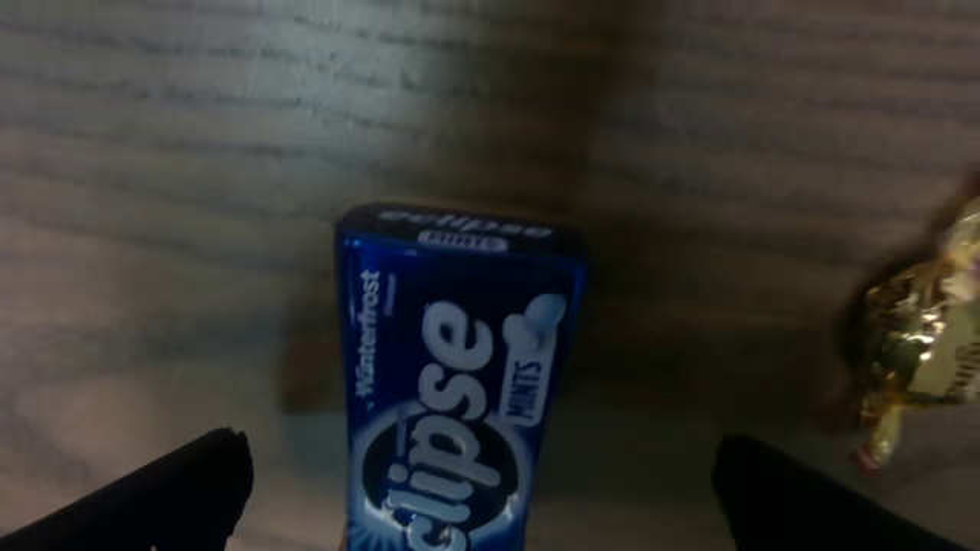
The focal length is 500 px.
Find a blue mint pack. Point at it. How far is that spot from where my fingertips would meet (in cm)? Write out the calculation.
Where the fingertips would meet: at (488, 434), depth ≈ 9.9 cm
Blue mint pack: at (457, 384), depth ≈ 8.0 cm
Forward = object depth - fingertip depth = 8.0 - 9.9 = -1.9 cm
Right of the fingertips ≈ -0.5 cm
Down from the fingertips ≈ -1.4 cm
Straight-line distance = √(forward² + right² + down²) = √((-1.9)² + (-0.5)² + (-1.4)²) = 2.4 cm
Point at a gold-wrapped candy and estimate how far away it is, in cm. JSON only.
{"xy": [919, 328], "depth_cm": 8.7}
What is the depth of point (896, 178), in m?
0.090
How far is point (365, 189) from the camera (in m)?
0.093
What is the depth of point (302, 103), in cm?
8.8
